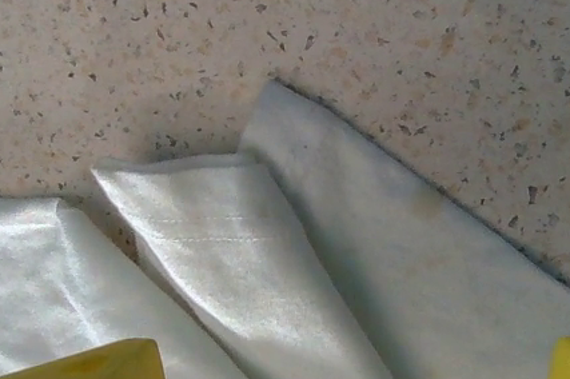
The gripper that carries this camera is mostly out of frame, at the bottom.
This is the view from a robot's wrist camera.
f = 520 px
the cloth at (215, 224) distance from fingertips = 8.0 cm
